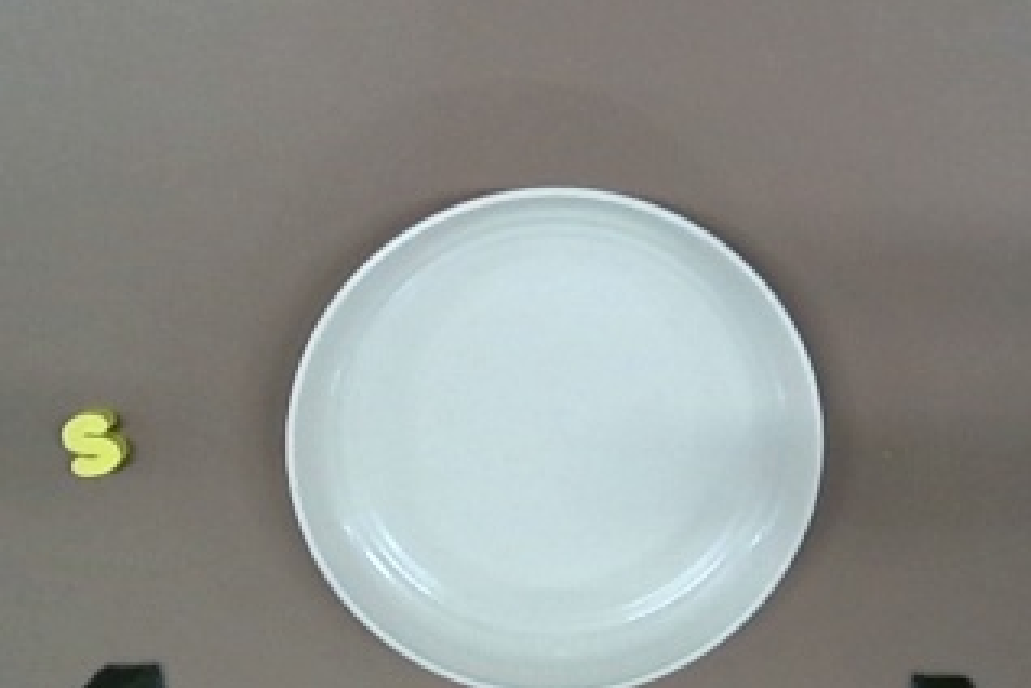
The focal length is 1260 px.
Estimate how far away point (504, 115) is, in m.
0.466
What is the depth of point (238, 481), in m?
0.487
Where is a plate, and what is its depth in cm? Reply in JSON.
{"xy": [552, 433], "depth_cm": 48.3}
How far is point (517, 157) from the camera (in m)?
0.469
